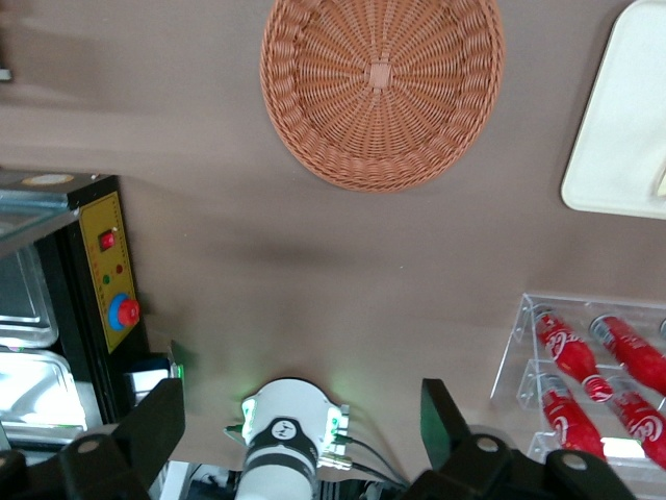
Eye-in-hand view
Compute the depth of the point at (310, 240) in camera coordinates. That's 0.640 metres.
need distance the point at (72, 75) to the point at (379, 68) Roughly 0.427 metres.
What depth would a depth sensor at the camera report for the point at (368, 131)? I'd say 0.558 metres.
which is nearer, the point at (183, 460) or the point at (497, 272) The point at (497, 272) is closest.
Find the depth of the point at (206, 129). The camera is 0.581 metres from the point at (206, 129).
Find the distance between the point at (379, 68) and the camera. About 0.527 metres.
